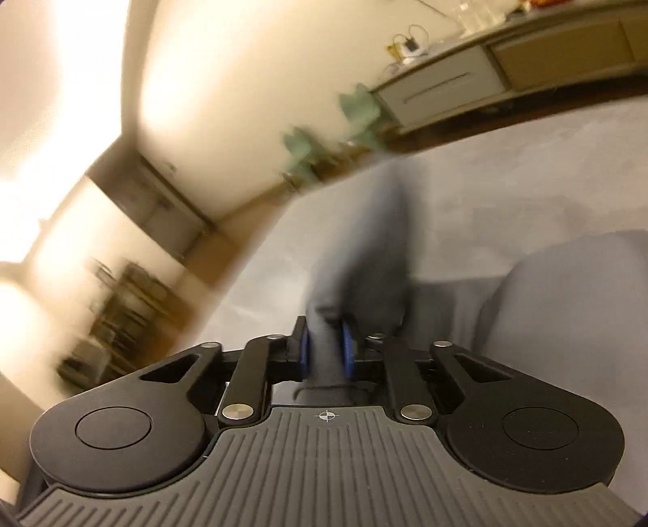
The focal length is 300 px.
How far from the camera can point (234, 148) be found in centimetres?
265.2

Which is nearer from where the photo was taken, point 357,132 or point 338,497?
point 338,497

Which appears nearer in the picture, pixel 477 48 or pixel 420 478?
pixel 420 478

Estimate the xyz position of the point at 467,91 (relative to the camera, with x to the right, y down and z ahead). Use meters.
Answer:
(0.548, -0.673, 0.982)

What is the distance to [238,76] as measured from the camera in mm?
1925

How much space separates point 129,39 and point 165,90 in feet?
2.448

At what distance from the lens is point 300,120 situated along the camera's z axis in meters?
2.039

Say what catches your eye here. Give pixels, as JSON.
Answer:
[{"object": "cloth", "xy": [361, 260]}]

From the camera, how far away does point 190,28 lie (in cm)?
165.5

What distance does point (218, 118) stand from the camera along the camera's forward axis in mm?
2406

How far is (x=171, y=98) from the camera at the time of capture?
2.428 m

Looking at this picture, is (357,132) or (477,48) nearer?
(477,48)

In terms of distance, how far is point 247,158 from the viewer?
269.3cm

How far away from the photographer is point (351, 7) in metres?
1.169

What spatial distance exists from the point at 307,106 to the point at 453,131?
1.067m

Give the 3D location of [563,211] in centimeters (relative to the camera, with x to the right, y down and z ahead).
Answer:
(17.9, -3.7, 17.8)

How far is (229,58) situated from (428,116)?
159.4 centimetres

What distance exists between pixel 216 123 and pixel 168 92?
70.1 centimetres
